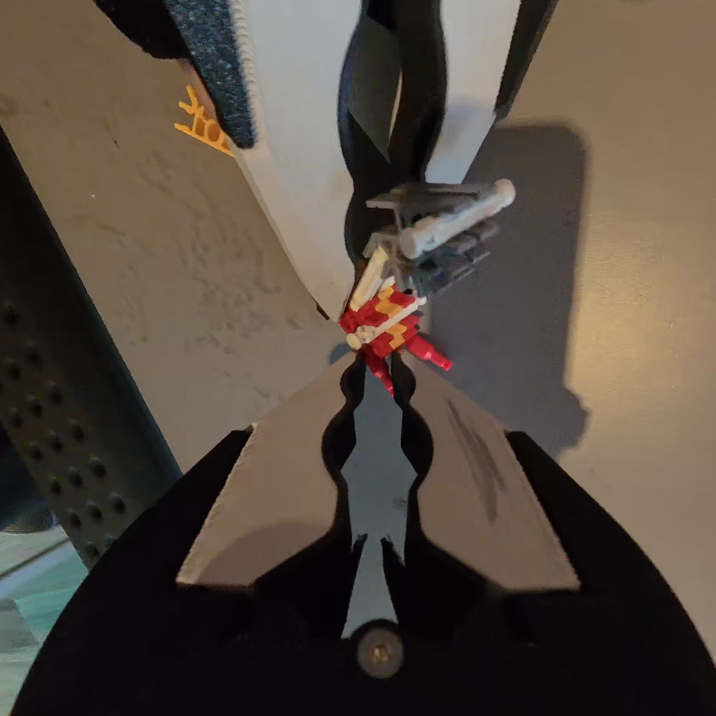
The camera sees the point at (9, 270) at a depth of 21.3 cm.
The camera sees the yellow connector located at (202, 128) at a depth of 17.4 cm.
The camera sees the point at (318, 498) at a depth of 7.6 cm.
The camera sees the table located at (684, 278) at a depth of 11.7 cm.
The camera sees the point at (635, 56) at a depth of 11.5 cm.
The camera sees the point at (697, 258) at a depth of 11.5 cm.
